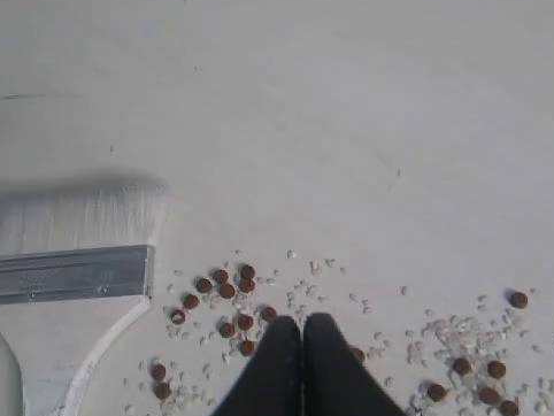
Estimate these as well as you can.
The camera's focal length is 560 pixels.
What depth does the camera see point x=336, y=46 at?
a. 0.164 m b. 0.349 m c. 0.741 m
b.
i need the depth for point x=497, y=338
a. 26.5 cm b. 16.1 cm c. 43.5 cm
a.
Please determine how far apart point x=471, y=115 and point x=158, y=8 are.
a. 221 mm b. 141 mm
a.
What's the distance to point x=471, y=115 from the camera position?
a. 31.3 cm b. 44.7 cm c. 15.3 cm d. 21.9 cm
a.
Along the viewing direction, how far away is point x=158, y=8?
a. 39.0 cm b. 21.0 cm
a.
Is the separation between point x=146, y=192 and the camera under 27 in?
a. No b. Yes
b.
